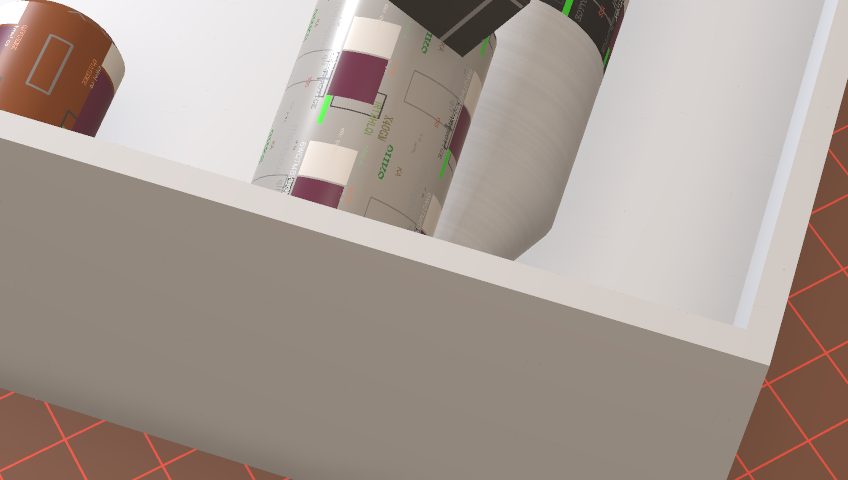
depth of pixel <207, 110> ... 38.6 inches.
nearer to lens (pixel <138, 77> / the can at <373, 115>) ... The can at <373, 115>.
pixel <631, 454> depth from viewpoint ... 30.3 inches.
pixel <326, 273> distance from lens ... 28.5 inches.
pixel <183, 324> depth value ... 31.4 inches.
